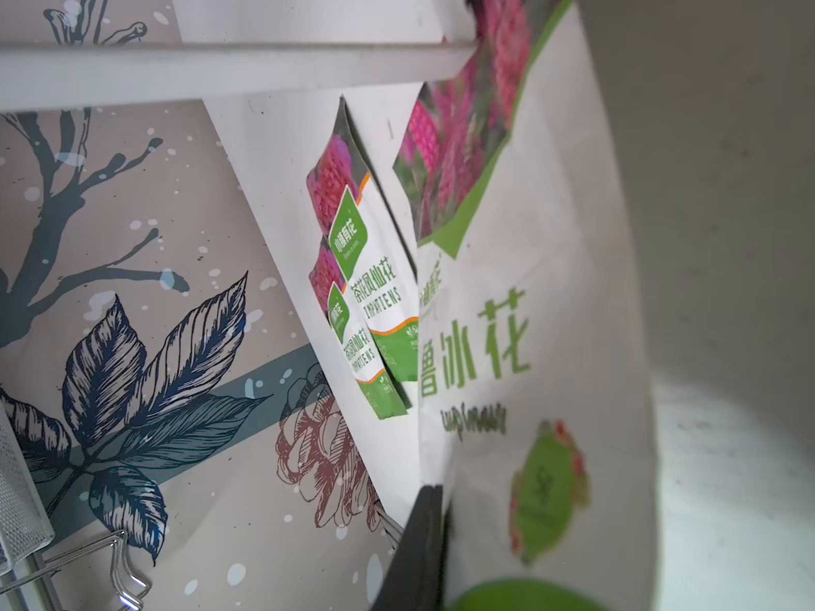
[request] If we cropped this photo down to only its left half, would the white side bar at column 97, row 80 still be in it?
[reply] yes
[request] Judging by the camera image, is 'the gripper is not to the right of the white side bar at column 97, row 80' true or false?
[reply] false
